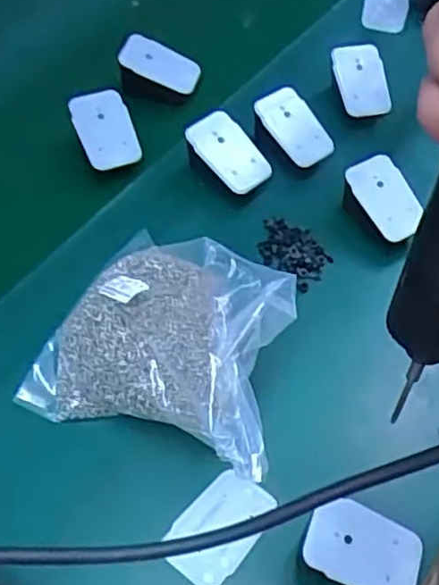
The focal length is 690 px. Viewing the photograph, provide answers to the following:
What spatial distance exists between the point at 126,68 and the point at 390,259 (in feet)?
0.966

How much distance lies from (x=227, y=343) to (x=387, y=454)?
185 millimetres

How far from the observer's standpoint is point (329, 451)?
1.670ft

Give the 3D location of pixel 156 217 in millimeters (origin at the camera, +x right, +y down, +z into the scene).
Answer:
(-50, -60, 564)

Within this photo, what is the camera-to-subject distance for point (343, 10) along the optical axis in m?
0.726

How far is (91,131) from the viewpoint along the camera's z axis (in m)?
0.594

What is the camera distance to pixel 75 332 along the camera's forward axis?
17.65 inches

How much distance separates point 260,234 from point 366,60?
20.8cm

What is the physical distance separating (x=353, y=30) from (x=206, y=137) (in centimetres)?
25.2

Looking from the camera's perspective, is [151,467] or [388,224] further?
[388,224]

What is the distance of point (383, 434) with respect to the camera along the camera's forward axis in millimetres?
503

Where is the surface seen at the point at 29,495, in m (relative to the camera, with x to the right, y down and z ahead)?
(-0.136, 0.146, 0.501)

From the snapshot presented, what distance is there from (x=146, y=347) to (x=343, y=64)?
0.354 meters

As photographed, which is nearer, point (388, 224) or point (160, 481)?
point (160, 481)

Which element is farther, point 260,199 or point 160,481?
point 260,199

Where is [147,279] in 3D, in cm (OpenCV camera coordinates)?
(-4.6, -0.8, 44.8)

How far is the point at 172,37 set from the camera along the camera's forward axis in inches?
72.09

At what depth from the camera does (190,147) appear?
0.575 m

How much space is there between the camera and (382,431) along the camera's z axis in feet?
1.651

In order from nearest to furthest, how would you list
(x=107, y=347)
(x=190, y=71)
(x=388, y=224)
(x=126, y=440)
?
(x=107, y=347)
(x=126, y=440)
(x=388, y=224)
(x=190, y=71)

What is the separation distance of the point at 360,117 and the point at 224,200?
15.2 cm

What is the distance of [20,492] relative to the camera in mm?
506

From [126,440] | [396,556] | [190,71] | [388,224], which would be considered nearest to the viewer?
[396,556]
